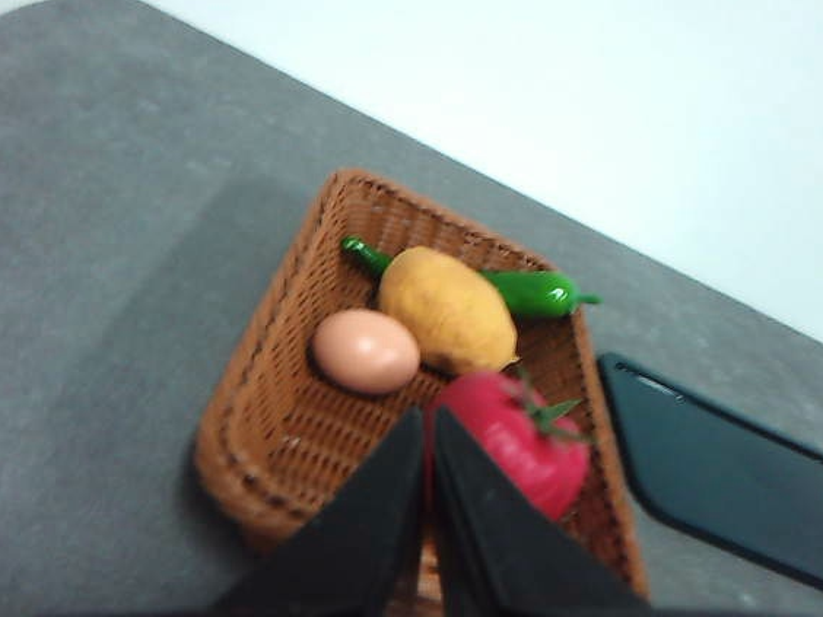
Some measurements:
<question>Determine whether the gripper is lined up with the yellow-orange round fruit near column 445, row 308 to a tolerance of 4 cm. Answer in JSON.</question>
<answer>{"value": false}</answer>
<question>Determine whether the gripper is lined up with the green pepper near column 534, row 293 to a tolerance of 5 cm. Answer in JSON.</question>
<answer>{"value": false}</answer>
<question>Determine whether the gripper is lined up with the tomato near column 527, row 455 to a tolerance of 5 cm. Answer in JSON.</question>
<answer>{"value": false}</answer>
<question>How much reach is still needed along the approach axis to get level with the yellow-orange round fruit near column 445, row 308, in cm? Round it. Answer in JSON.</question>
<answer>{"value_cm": 24}</answer>
